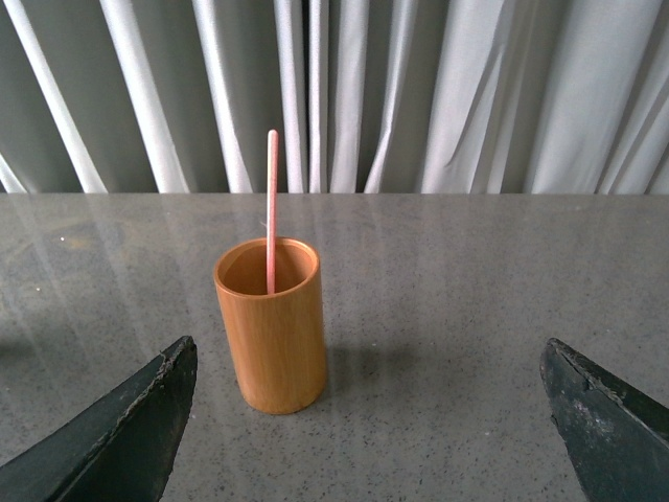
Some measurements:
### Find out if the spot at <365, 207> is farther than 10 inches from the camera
yes

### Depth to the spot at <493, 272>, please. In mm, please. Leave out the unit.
520

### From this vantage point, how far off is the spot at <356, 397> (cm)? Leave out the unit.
37.0

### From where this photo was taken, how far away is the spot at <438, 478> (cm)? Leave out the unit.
30.9

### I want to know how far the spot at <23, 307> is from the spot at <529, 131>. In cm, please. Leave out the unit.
73.9

